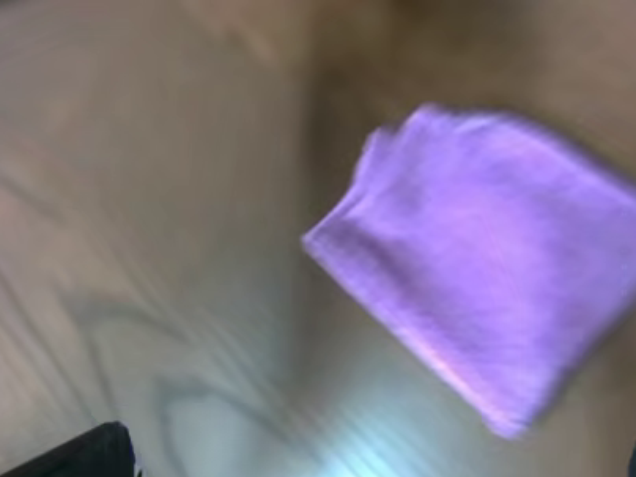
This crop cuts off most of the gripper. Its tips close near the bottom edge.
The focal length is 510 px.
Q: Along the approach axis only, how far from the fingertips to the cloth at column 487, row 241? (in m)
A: The cloth at column 487, row 241 is 0.164 m ahead.
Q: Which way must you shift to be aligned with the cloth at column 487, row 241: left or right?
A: From what I can see, right.
